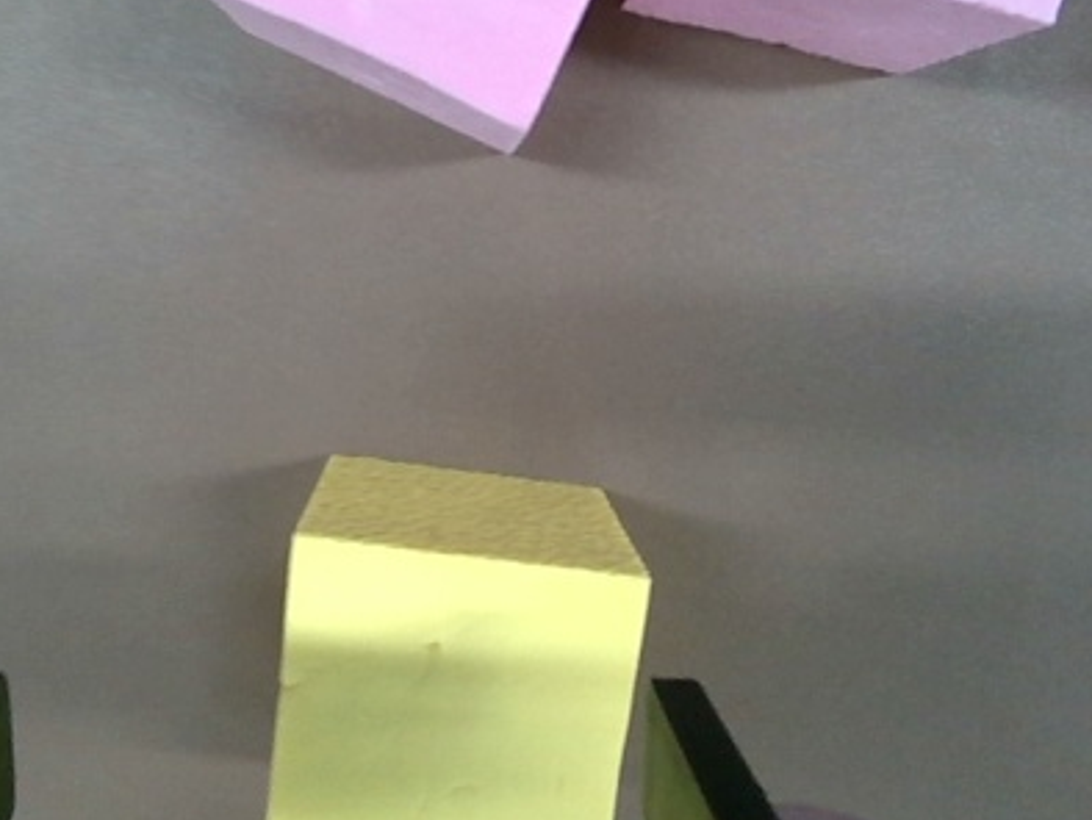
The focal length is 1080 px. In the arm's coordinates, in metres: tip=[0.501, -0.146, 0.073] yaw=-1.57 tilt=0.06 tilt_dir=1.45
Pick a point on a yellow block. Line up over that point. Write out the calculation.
Yellow block: at (461, 605)
Where the gripper would land: (340, 686)
Offset right in the image ≈ 0.021 m
Offset up in the image ≈ 0.015 m
Image right, in the arm's axes = (cos(yaw), sin(yaw)) = (cos(-1.57), sin(-1.57)) = (0.001, -1.000)
Image up, in the arm's axes = (-sin(yaw), cos(yaw)) = (1.000, 0.001)
Move = offset right · image right + offset up · image up = 0.021 · (0.001, -1.000) + 0.015 · (1.000, 0.001) = (0.015, -0.021) m
Target = tip + move = (0.501, -0.146) + (0.015, -0.021) = (0.516, -0.167) m
Distance to move = √(0.015² + (-0.021)²) = 0.026 m
Lined up to begin with (within 0.02 m)? 0.026 ≥ 0.02, so no
